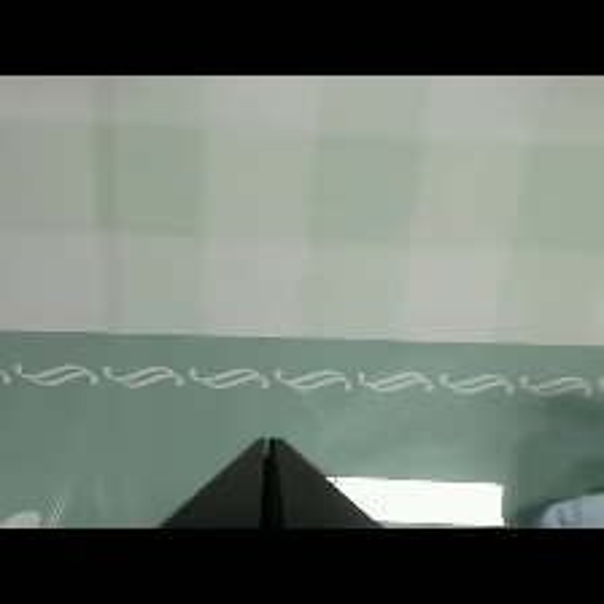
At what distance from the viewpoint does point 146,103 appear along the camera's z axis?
0.741 ft

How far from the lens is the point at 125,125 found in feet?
0.748

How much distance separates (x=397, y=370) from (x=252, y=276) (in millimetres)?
80

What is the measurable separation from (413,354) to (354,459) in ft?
0.195

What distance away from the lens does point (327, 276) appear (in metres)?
0.257

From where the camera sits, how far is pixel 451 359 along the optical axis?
279 mm

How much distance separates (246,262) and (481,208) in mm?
98

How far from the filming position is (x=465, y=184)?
246 millimetres

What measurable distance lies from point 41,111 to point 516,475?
0.268 metres

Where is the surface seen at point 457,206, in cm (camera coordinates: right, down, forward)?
(7.9, -5.2, 25.0)

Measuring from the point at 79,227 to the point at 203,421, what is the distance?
101 mm

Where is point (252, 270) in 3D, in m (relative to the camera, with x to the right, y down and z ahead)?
(-0.004, -0.027, 0.254)

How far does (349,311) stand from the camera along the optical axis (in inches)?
10.41

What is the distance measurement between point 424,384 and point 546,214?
0.289 ft

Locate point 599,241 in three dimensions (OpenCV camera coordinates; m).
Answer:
(0.142, -0.040, 0.261)

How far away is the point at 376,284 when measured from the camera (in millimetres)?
260

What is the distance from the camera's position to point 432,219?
9.89 inches

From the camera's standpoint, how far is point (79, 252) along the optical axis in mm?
245
